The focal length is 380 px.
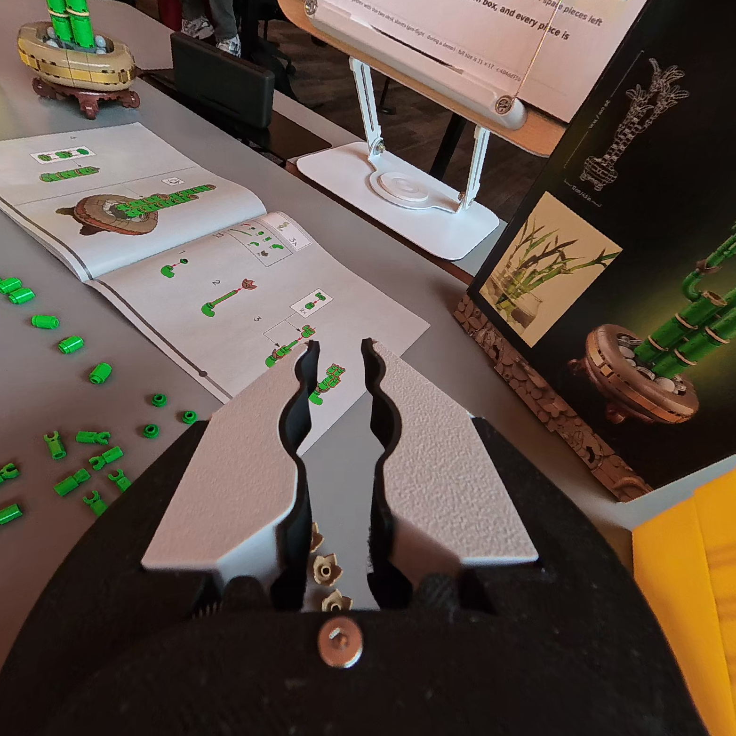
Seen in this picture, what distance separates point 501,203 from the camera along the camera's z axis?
2442mm

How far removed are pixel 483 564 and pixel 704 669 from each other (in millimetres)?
188

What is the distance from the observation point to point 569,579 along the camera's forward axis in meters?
0.062

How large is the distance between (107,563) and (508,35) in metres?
0.384

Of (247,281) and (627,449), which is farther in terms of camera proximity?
(247,281)

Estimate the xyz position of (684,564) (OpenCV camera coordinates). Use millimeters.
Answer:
(161, 101, 202)

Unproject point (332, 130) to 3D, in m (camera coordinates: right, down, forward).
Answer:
(-0.054, -0.335, 0.543)

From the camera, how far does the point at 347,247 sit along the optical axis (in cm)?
36.7

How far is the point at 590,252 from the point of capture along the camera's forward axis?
24.3 cm

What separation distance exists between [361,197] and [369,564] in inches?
14.86

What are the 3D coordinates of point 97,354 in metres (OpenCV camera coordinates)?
(-0.165, -0.008, 0.221)

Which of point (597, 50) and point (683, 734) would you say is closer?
point (683, 734)

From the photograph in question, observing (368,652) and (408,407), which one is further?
(408,407)

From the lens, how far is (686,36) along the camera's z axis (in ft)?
0.626

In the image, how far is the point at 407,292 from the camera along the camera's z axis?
1.143 feet

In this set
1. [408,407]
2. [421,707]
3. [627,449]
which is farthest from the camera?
[627,449]

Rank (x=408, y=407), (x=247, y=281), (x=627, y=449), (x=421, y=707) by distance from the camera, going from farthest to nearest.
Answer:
(x=247, y=281) > (x=627, y=449) > (x=408, y=407) > (x=421, y=707)

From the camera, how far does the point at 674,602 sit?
0.197 m

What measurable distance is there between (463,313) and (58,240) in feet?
1.021

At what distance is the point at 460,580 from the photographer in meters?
0.063

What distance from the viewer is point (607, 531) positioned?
248 millimetres

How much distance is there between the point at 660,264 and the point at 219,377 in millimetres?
261

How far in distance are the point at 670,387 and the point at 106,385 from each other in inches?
12.69
